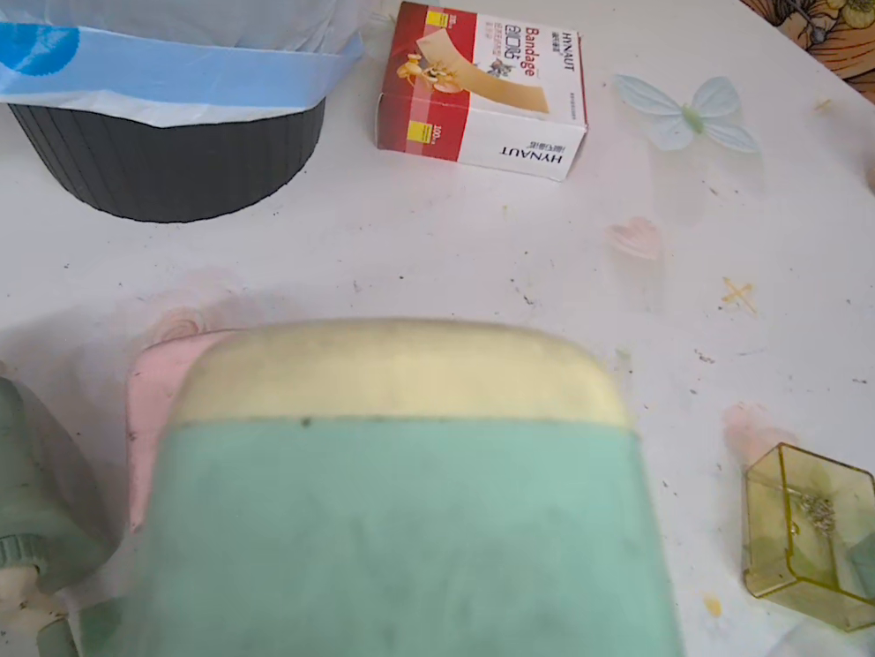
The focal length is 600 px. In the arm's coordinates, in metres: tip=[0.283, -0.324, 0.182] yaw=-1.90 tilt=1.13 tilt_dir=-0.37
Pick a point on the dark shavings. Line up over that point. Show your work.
Dark shavings: pixel (524, 298)
Where the gripper would land: (402, 595)
Error right in the image ~ 0.088 m
Error up in the image ~ 0.177 m
Image right, in the arm's axes = (cos(yaw), sin(yaw)) = (cos(-1.90), sin(-1.90)) = (-0.323, -0.946)
Image up, in the arm's axes = (-sin(yaw), cos(yaw)) = (0.946, -0.323)
Move = error right * image right + error up * image up = 0.088 * (-0.323, -0.946) + 0.177 * (0.946, -0.323) = (0.139, -0.140) m
New position = tip + move = (0.283, -0.324) + (0.139, -0.140) = (0.422, -0.464) m
Length of the move = sqrt(0.139**2 + (-0.140)**2) = 0.197 m
Lined up before moving (within 0.02 m)? 0.197 >= 0.02, so no
